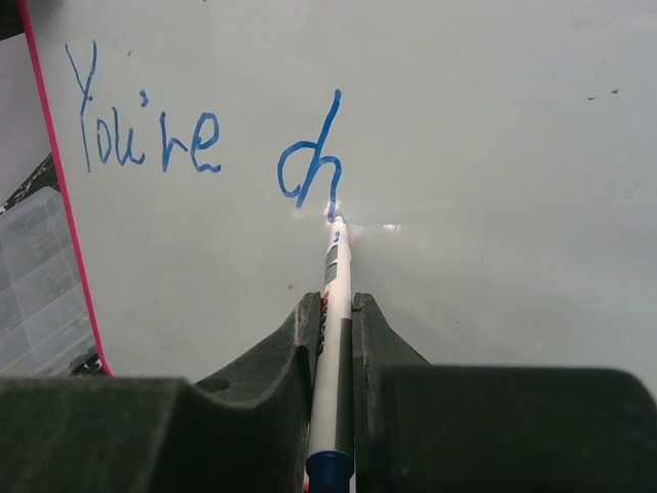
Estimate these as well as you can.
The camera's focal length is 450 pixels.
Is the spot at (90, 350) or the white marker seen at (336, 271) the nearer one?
The nearer one is the white marker seen at (336, 271).
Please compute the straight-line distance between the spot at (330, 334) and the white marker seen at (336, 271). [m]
About 0.039 m.
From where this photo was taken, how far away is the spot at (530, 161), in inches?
6.0 in, roughly.
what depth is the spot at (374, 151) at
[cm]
Maybe 18.4 cm.
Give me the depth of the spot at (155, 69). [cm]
23.3 cm from the camera.
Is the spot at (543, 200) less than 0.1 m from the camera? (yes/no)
No
